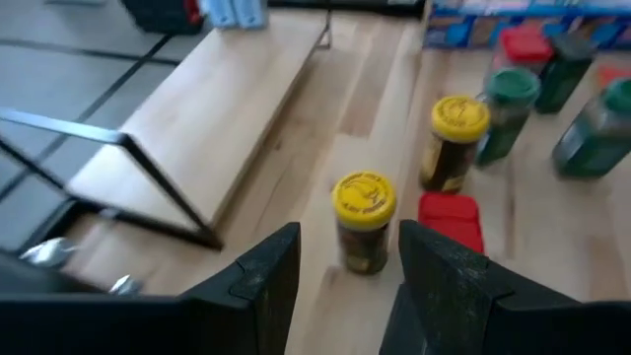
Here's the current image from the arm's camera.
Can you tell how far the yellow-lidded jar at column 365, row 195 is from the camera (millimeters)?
Measured from the camera, the yellow-lidded jar at column 365, row 195 is 240 mm away.

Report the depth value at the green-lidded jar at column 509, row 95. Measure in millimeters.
Measured from the camera, the green-lidded jar at column 509, row 95 is 296 mm away.

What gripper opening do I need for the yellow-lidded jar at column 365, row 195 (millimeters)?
The yellow-lidded jar at column 365, row 195 is approximately 38 mm in width.

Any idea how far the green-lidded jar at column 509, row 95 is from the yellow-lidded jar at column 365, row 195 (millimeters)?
The direct distance between the green-lidded jar at column 509, row 95 and the yellow-lidded jar at column 365, row 195 works out to 178 mm.

